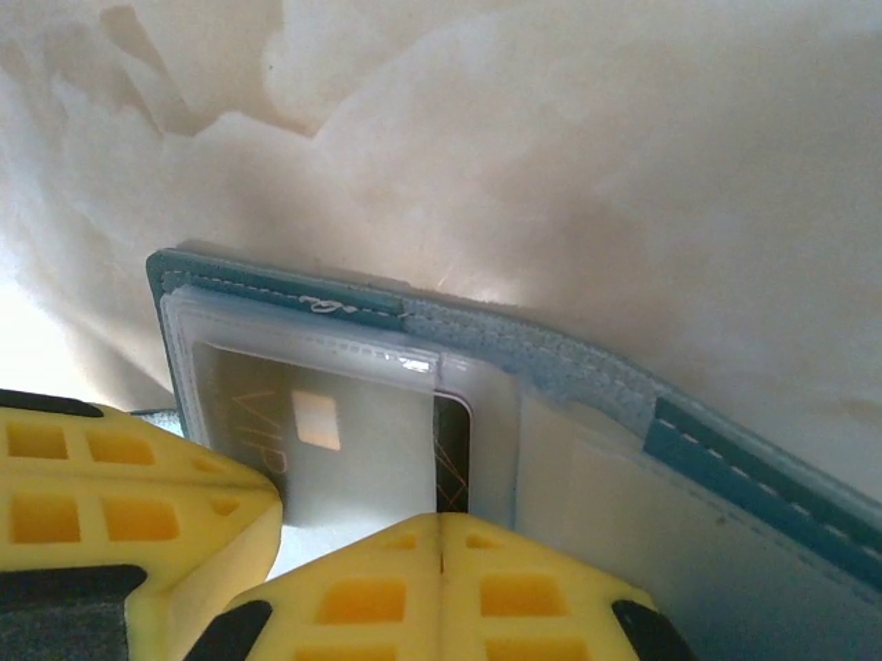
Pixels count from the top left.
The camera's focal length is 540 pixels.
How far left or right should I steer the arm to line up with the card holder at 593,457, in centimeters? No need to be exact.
Right 2cm.
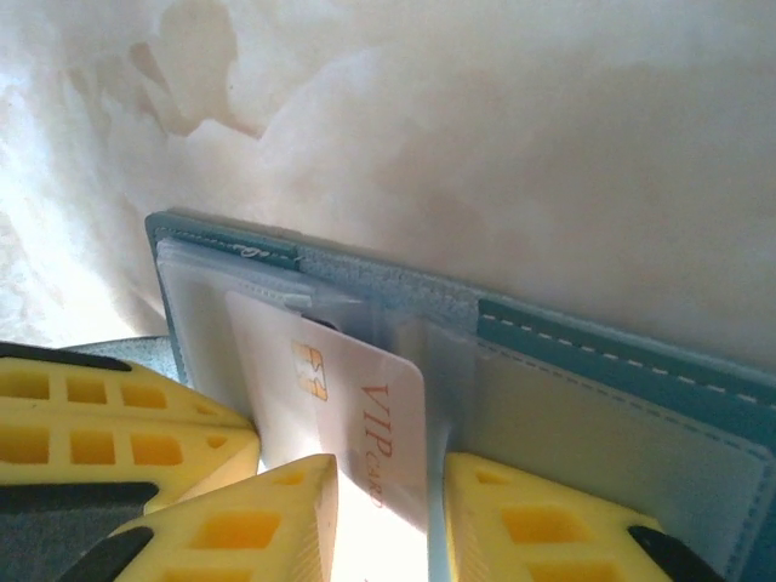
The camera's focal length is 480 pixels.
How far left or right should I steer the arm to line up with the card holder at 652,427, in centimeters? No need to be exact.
Right 4cm.
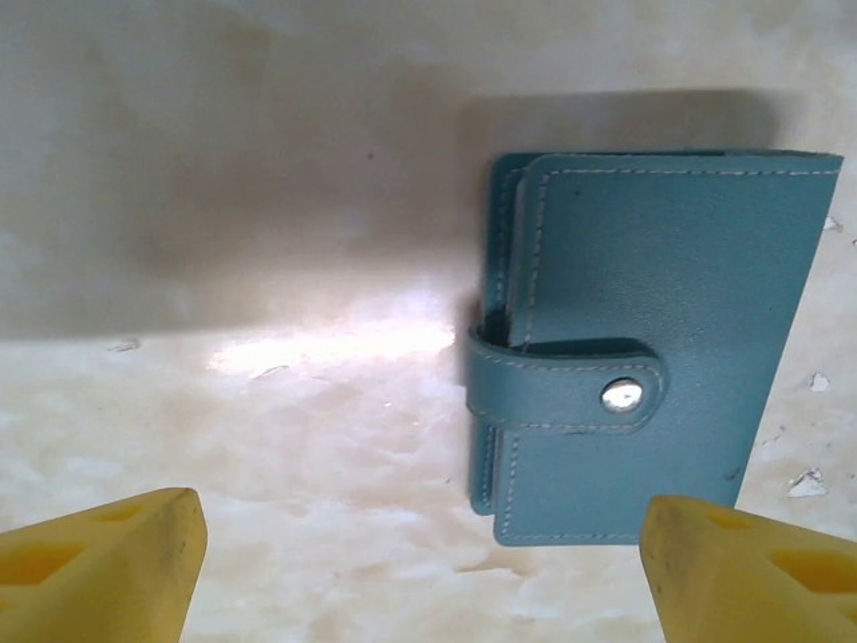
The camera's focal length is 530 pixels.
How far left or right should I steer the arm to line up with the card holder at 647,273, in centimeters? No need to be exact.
Right 5cm.
